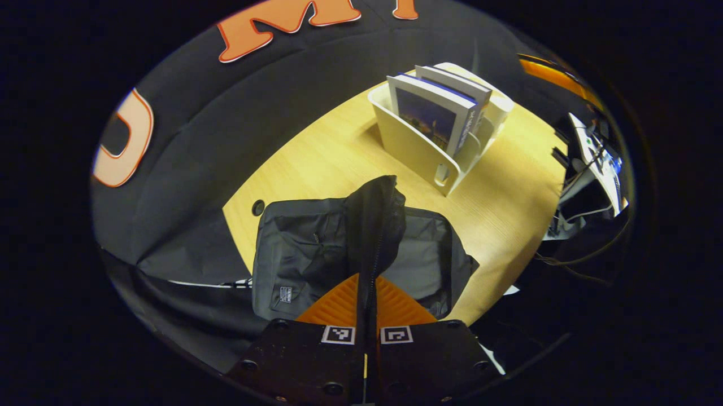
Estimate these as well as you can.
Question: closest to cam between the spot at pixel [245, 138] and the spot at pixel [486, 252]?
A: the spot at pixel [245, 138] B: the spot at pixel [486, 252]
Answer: B

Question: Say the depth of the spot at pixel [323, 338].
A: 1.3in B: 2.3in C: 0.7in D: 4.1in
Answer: B

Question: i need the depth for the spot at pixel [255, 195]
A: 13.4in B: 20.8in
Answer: B

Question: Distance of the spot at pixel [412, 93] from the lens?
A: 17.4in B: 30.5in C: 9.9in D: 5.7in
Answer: C

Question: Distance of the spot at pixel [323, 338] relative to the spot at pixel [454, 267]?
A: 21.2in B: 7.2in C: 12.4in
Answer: C

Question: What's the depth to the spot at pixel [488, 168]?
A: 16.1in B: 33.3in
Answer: A

